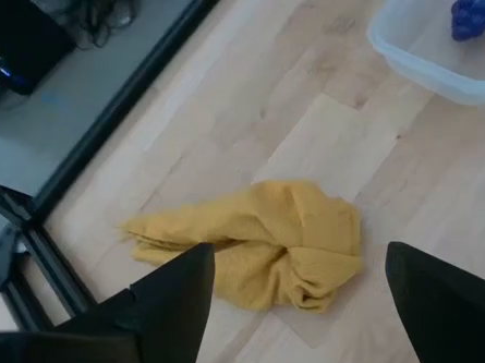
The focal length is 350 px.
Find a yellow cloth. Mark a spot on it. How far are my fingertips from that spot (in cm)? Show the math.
Where the fingertips would meet: pixel (303, 261), depth ≈ 11.0 cm
Yellow cloth: pixel (281, 229), depth ≈ 25.4 cm
Ahead = object depth - fingertip depth = 25.4 - 11.0 = 14.4 cm
Right of the fingertips ≈ -0.2 cm
Down from the fingertips ≈ 0.3 cm
Straight-line distance = sqrt(ahead^2 + right^2 + down^2) = sqrt(14.4^2 + (-0.2)^2 + 0.3^2) = 14.4 cm
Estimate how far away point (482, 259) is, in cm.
25.1
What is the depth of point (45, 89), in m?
2.242
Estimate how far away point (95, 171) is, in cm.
43.5
